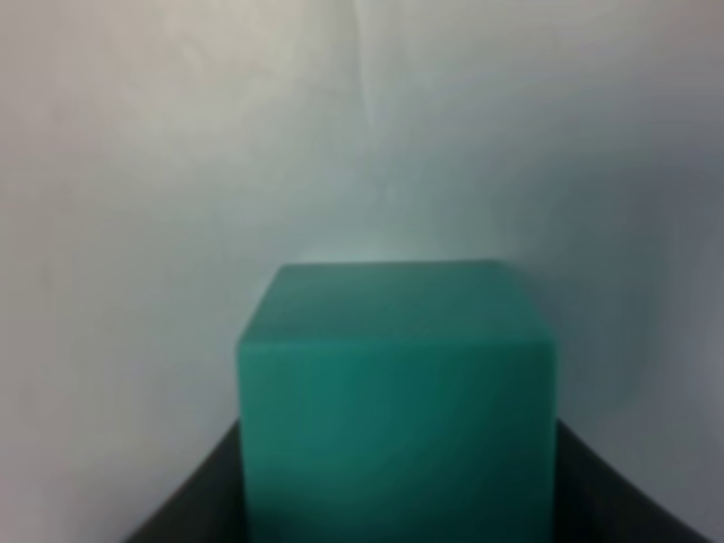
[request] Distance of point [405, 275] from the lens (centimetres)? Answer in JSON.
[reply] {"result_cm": 12.1}
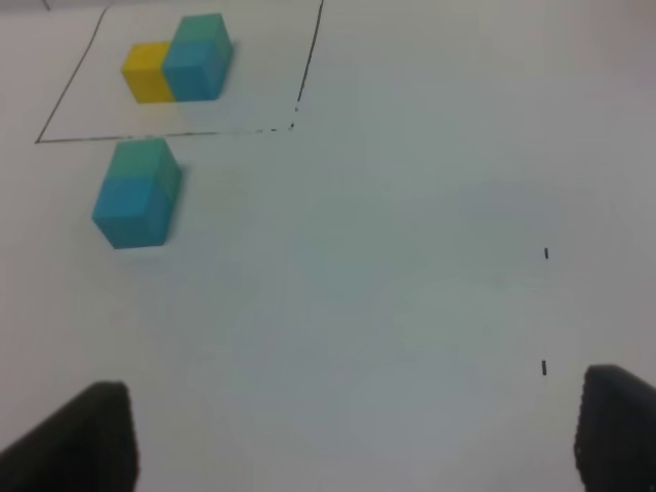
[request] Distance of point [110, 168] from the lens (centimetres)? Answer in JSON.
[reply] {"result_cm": 49.6}
